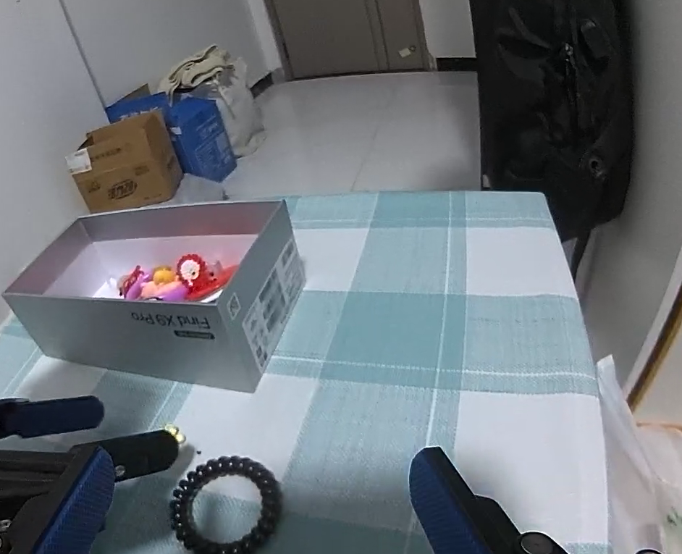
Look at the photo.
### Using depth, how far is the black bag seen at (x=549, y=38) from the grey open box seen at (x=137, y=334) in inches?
17.0 in

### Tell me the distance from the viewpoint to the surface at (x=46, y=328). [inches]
9.7 in

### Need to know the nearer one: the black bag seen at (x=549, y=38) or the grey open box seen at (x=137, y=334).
the grey open box

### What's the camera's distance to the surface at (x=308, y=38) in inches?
90.4 in

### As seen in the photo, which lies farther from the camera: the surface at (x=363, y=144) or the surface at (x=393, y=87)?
the surface at (x=393, y=87)

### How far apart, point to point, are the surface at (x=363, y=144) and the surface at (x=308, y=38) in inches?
46.9 in

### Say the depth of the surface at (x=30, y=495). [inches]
3.7 in

